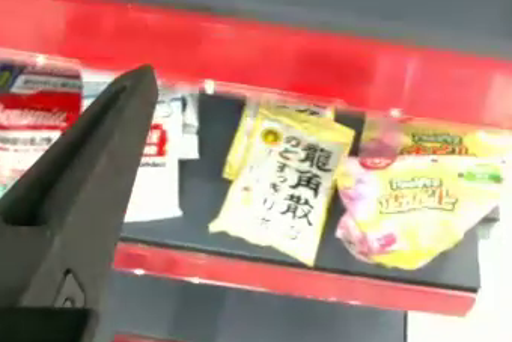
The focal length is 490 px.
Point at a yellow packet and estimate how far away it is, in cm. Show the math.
Pixel: (271, 214)
Endpoints: (244, 166), (331, 196)
Size in the image = √((331 − 244)² + (196 − 166)²) = 92 px
Actual size ≈ 11.8 cm
Depth = focal length × actual size / size in the image = 490 × 11.8 / 92 = 62.8 cm
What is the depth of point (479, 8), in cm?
25.0
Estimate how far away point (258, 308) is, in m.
0.929
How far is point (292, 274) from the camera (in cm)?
59.9
